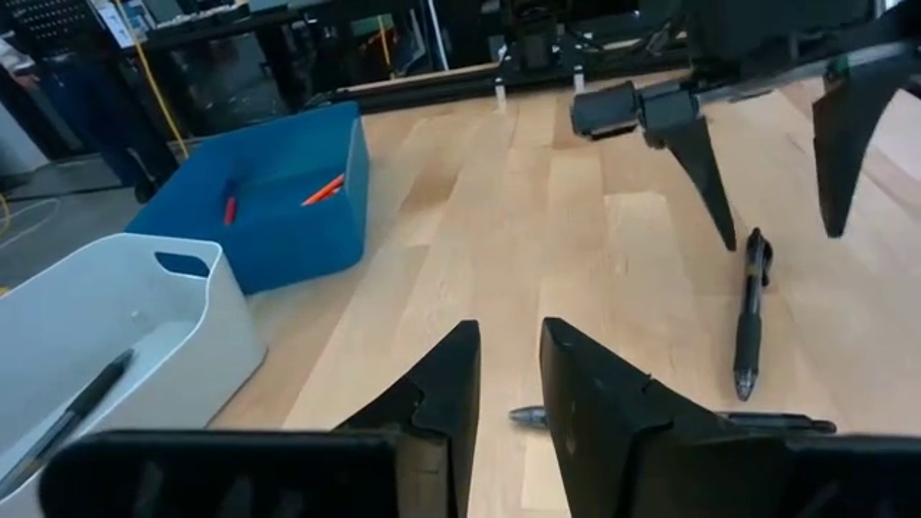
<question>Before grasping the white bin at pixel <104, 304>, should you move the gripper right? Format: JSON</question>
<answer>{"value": false}</answer>
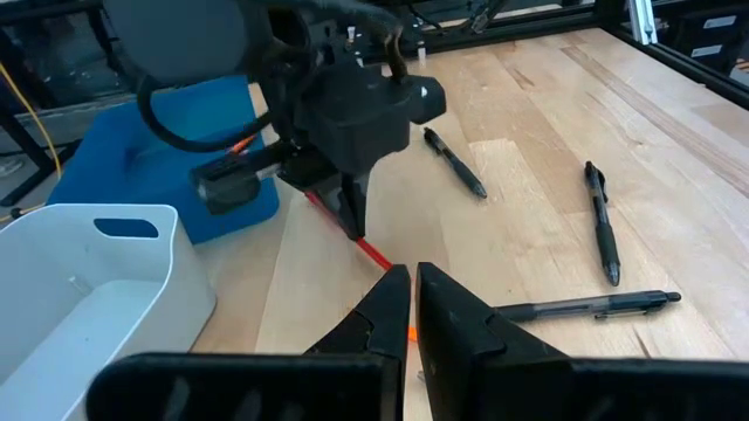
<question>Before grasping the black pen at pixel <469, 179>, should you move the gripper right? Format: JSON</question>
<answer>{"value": true}</answer>
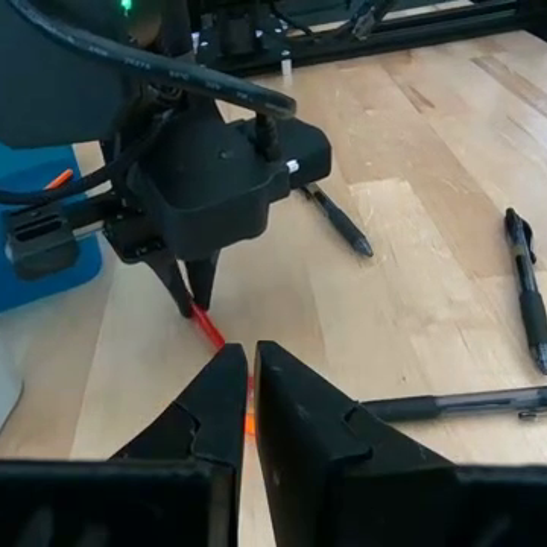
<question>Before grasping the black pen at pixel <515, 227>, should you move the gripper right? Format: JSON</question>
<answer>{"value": true}</answer>
